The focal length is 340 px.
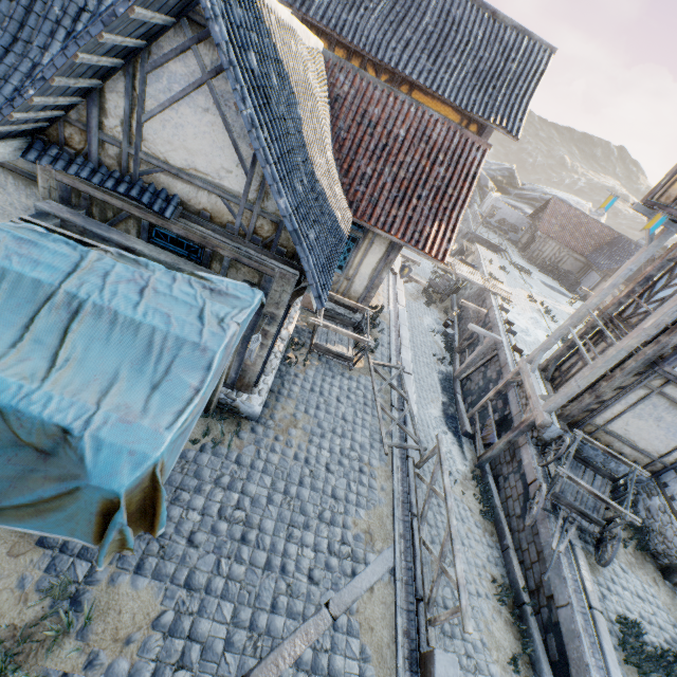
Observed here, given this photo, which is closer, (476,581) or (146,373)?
(146,373)

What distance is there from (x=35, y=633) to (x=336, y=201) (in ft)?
28.1

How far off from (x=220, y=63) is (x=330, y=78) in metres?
6.54

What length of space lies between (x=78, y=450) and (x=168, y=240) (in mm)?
3645

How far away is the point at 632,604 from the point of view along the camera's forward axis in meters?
7.84

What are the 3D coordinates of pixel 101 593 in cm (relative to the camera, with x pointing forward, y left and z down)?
(436, 306, 329)

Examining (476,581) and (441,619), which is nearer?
(441,619)

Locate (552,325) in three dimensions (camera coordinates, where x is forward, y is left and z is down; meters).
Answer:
(21.88, -13.84, -0.85)

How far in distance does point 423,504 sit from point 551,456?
522 cm

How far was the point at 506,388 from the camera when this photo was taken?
1371cm

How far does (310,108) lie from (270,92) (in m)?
2.96

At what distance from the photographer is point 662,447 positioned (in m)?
10.0

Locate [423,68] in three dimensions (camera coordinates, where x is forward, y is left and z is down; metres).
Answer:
(11.83, -2.98, -9.44)

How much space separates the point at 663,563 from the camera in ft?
30.3

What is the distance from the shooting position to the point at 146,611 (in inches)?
174

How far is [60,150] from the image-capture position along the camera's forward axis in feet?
16.4

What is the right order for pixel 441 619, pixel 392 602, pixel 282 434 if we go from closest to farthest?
pixel 441 619 < pixel 392 602 < pixel 282 434

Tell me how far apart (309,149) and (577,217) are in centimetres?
3798

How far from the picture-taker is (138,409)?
10.3ft

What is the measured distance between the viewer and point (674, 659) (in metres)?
7.15

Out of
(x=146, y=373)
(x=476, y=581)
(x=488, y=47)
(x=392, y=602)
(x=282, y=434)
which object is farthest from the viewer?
(x=488, y=47)

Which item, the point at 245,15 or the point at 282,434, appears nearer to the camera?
the point at 245,15

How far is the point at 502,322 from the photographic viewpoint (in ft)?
59.5
